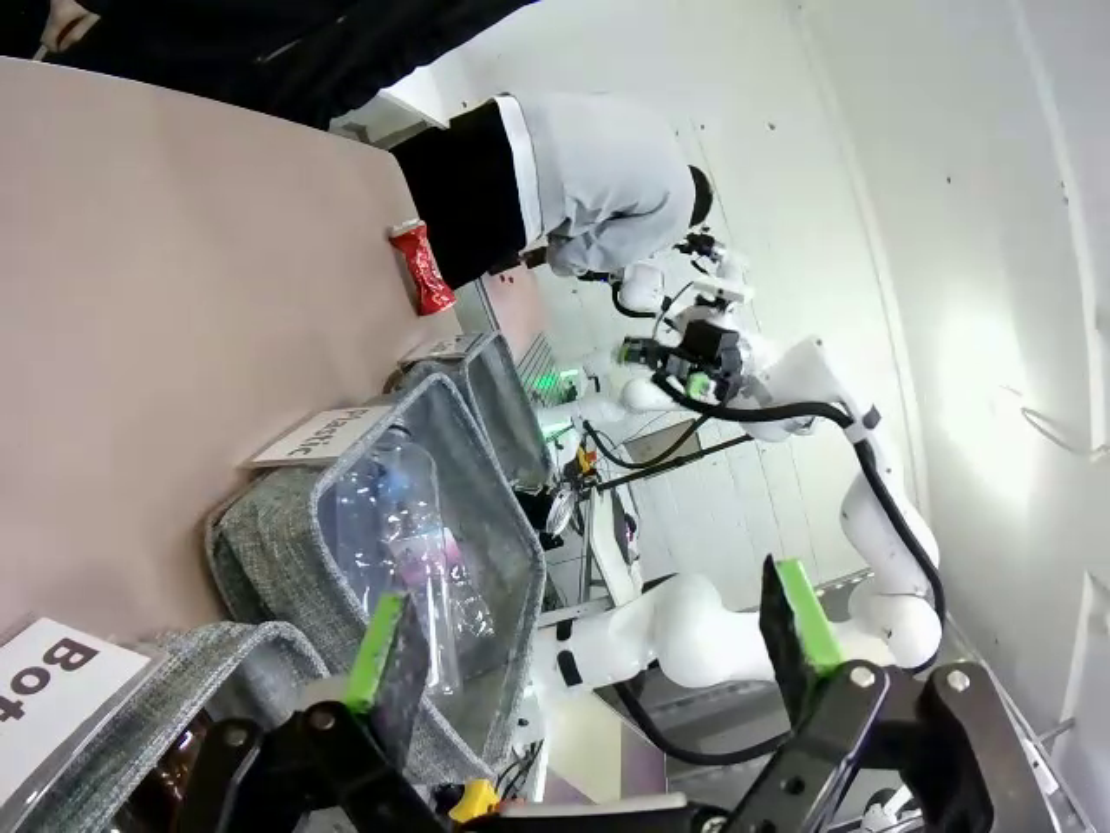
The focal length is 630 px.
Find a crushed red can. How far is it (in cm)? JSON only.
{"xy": [410, 235], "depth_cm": 77.0}
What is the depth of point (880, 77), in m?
2.366
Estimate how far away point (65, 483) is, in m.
0.234
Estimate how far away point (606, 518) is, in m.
2.414
